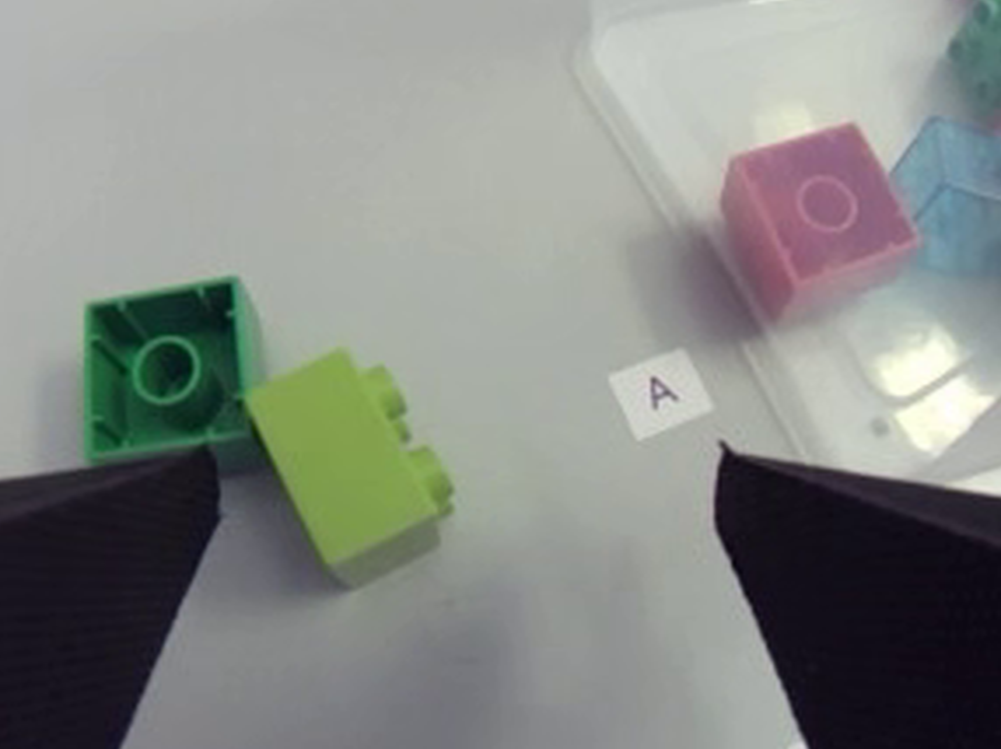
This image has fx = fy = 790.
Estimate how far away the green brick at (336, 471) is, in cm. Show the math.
Actual size: about 2.0 cm
Opposite edges: (292, 494), (408, 436)
Apparent size = sqrt((408 - 292)^2 + (494 - 436)^2) = 130 px
Depth = focal length * actual size / apparent size = 790 * 2.0 / 130 = 12.2 cm
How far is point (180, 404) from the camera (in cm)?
13.4
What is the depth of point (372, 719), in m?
0.126
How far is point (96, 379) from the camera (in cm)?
13.4
